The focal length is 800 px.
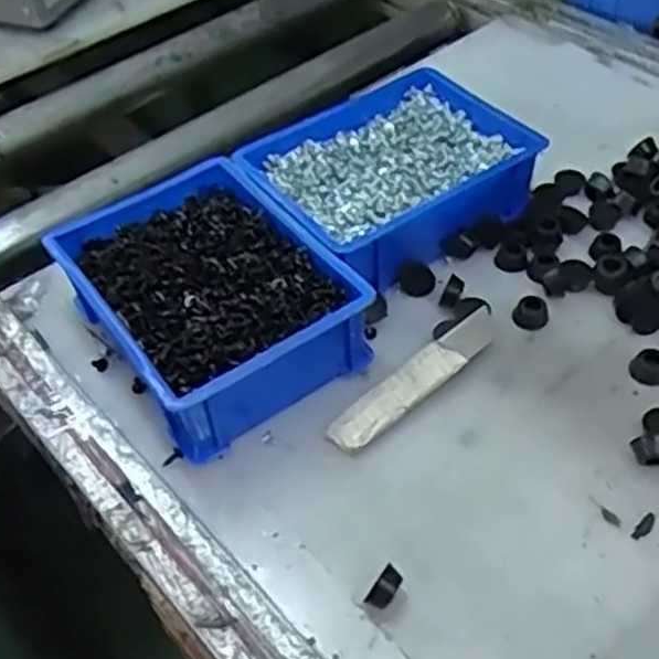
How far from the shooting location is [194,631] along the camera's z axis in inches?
16.75

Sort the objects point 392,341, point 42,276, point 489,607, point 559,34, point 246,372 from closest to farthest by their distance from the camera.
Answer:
point 489,607 < point 246,372 < point 392,341 < point 42,276 < point 559,34

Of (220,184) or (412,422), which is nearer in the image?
(412,422)

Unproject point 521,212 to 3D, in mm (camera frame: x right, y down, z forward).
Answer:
(152, -93, 633)

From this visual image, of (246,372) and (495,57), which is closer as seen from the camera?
(246,372)

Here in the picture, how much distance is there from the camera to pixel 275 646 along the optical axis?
41.5 centimetres

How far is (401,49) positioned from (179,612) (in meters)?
0.673

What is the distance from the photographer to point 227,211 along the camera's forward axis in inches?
22.71

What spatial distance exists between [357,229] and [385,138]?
0.400 feet

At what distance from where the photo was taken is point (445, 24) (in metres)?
0.904

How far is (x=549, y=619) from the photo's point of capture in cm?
41.4

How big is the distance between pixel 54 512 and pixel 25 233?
766 mm

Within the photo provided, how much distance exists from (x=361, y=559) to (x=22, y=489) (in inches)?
40.36

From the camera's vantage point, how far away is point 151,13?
3.075 feet

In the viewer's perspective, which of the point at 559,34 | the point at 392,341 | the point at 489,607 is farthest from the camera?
the point at 559,34

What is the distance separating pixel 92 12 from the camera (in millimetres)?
912

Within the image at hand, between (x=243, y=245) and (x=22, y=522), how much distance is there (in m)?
0.971

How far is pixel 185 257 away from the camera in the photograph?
1.805 ft

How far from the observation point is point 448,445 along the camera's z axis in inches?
19.30

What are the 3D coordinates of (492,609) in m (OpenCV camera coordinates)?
(0.087, 0.150, 0.423)

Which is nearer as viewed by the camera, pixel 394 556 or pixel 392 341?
pixel 394 556

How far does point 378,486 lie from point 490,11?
24.57 inches

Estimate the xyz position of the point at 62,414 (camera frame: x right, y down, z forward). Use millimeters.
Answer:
(-176, 56, 536)
